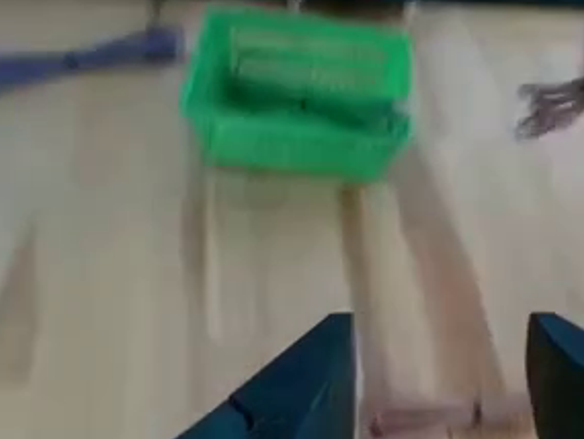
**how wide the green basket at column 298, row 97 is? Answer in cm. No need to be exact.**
15 centimetres.

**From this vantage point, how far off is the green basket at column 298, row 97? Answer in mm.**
481 millimetres.

